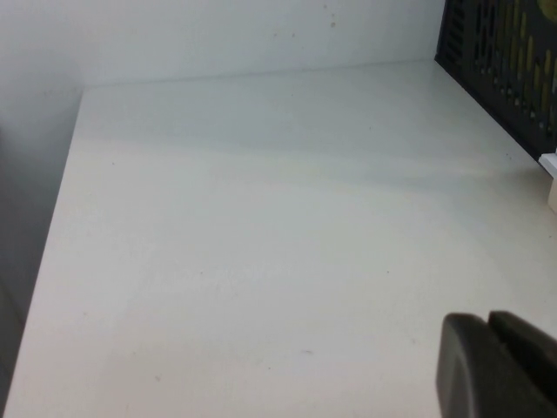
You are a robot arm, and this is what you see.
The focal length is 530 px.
What's the range from the camera to the spot at pixel 269,360 (centimeters)? Just the number.
=> 28.7
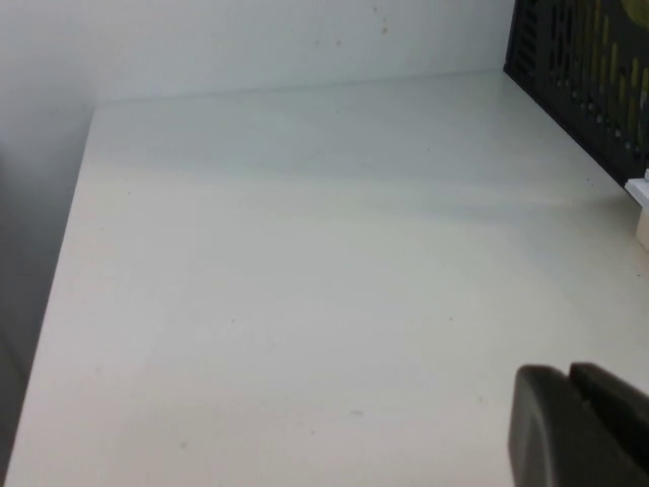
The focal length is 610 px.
What's the range from the camera to the stand @ 579,71 (centimeters)? Just the number.
=> 49.6
